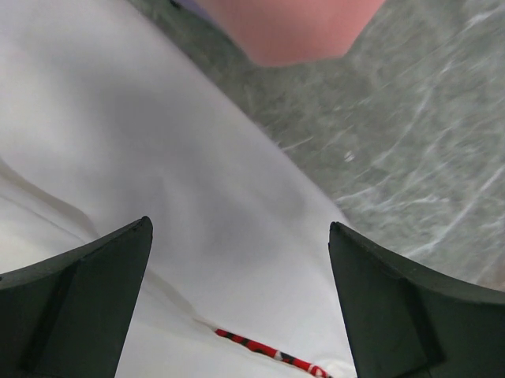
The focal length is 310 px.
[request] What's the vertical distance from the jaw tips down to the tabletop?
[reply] 1.5 inches
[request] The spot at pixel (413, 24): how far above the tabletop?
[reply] 0.0 inches
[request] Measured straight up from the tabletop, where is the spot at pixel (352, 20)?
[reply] 3.0 inches
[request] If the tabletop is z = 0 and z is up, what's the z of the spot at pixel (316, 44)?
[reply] 2.9 inches
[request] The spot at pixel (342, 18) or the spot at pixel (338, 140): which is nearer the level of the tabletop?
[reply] the spot at pixel (338, 140)
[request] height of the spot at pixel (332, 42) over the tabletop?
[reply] 2.9 inches
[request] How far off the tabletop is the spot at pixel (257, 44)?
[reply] 2.4 inches
